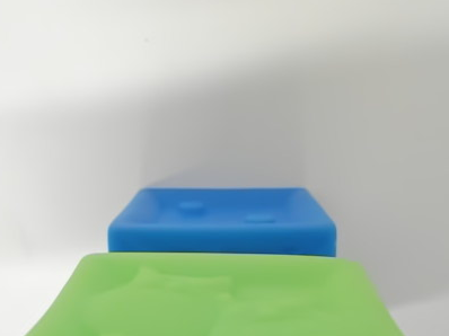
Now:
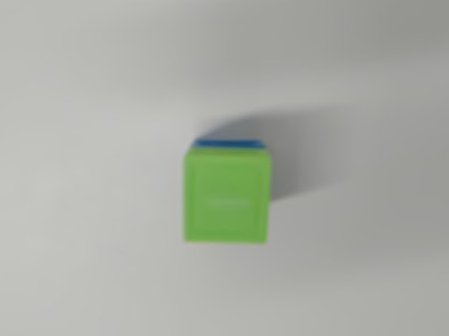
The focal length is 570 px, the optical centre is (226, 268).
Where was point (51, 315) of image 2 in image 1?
out of view
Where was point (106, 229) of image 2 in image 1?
out of view
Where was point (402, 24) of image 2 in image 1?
out of view
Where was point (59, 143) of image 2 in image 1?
out of view
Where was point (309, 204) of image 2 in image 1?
[424, 333]
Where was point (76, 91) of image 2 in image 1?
out of view
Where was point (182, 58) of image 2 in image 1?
out of view
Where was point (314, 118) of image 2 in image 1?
[447, 132]
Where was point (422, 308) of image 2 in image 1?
out of view
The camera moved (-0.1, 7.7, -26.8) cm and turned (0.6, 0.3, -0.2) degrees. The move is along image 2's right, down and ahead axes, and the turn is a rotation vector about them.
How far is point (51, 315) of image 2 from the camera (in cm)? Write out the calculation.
In image 1: out of view, so can't triangulate
Depth ≈ 49.5 cm
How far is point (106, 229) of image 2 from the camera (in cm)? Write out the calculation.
In image 1: out of view, so can't triangulate
Depth ≈ 47.3 cm
